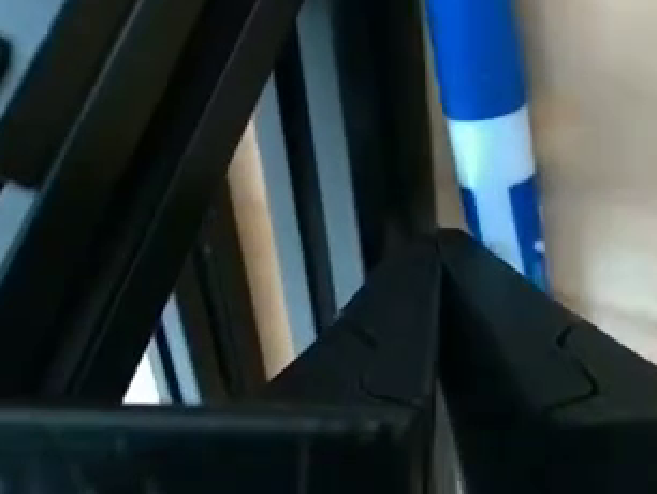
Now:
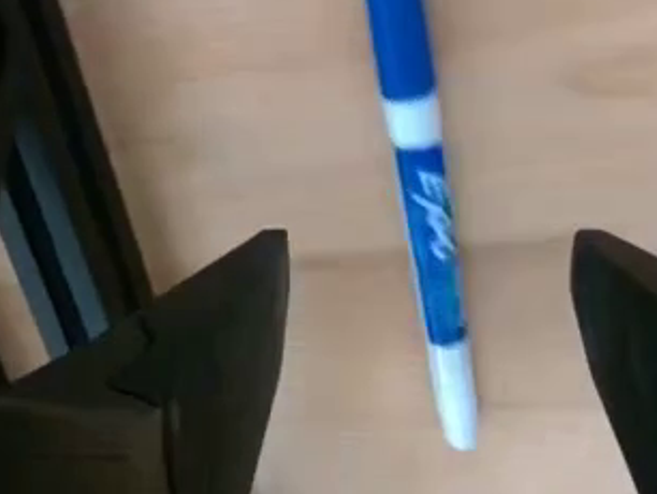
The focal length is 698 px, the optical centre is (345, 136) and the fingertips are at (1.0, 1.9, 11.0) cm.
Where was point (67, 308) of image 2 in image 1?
[321, 263]
